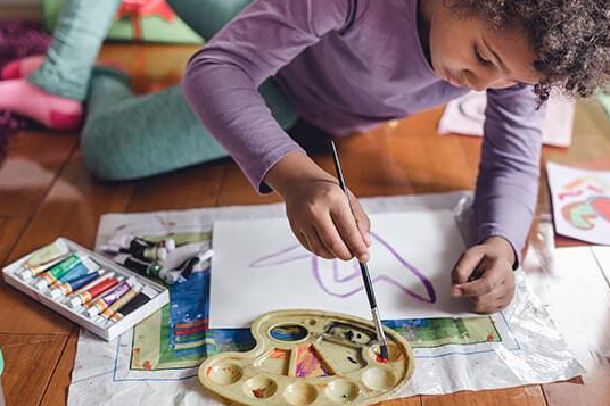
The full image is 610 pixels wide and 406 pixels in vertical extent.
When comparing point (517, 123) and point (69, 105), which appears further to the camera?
point (69, 105)

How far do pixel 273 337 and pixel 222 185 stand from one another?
1.08ft

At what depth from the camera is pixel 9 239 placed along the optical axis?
32.9 inches

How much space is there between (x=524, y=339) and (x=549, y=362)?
3 centimetres

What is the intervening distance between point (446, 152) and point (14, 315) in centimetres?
66

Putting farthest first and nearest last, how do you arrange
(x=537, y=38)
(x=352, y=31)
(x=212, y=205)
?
(x=212, y=205) → (x=352, y=31) → (x=537, y=38)

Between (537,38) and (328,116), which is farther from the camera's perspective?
(328,116)

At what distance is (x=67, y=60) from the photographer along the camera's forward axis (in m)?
1.04

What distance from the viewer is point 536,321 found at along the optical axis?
706 mm

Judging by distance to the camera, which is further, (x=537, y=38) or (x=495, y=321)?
(x=495, y=321)

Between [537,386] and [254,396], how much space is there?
0.27 m

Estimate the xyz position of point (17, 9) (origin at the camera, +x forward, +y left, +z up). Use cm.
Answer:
(144, 64, 43)

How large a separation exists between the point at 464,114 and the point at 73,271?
2.31 ft

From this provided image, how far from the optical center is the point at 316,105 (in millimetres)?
962

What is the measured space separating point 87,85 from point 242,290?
0.54 metres

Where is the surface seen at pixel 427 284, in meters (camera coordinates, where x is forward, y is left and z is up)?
(0.75, -0.14, -0.09)

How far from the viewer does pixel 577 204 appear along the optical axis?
90 cm

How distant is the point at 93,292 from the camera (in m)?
0.71

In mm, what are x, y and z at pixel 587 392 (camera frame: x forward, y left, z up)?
(633, -274, -184)

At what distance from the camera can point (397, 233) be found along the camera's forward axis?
829mm

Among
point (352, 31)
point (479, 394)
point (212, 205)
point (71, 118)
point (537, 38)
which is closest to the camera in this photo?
point (537, 38)

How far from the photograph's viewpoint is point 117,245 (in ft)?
2.62

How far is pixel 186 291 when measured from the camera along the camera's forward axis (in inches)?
28.9
